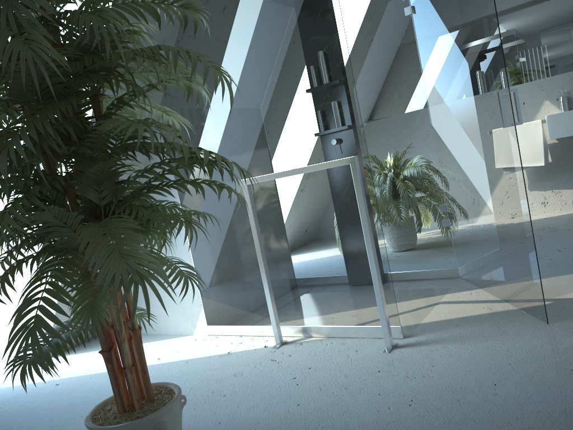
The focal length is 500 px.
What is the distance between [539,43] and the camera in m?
4.50

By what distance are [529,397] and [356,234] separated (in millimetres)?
994

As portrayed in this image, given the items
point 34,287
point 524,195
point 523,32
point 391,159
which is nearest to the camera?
point 34,287

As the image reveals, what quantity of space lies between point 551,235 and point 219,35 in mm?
2836

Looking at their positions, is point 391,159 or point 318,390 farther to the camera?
point 391,159

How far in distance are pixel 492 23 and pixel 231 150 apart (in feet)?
4.43

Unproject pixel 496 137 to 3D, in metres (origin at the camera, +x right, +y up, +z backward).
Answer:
(0.94, 0.35, -2.22)

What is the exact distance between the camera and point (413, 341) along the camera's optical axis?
221cm

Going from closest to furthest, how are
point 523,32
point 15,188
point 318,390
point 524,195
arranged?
point 15,188
point 318,390
point 524,195
point 523,32

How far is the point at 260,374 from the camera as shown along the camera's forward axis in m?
2.20

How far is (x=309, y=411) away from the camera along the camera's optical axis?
1772 mm

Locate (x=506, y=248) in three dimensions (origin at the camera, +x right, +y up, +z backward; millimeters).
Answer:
(1041, -160, -2346)

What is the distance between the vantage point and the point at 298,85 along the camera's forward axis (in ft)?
7.68

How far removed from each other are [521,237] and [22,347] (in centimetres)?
195

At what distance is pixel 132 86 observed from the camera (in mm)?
1328

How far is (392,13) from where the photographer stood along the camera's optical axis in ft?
9.97

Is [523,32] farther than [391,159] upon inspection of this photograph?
Yes

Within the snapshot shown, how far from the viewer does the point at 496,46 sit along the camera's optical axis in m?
2.06

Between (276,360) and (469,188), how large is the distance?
135cm

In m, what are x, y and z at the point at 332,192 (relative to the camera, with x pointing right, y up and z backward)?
(0.22, 0.11, -2.34)

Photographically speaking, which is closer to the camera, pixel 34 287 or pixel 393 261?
pixel 34 287

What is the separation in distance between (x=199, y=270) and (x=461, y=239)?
5.09 feet

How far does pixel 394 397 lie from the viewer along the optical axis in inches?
68.8
